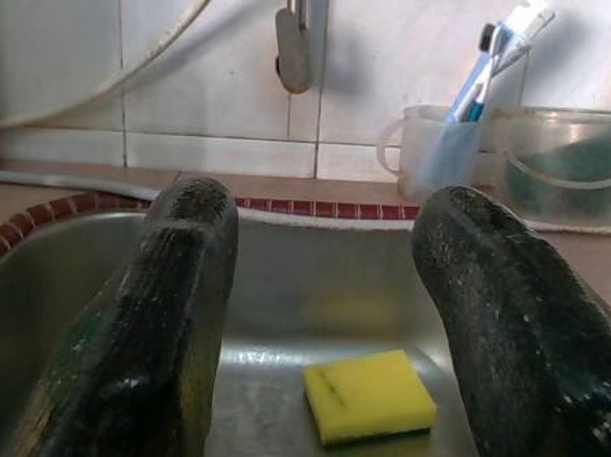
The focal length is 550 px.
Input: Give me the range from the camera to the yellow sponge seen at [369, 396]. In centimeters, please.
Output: 44.3 cm
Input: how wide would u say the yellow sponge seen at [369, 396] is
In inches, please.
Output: 2.7 in
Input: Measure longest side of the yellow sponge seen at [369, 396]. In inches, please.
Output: 3.8 in
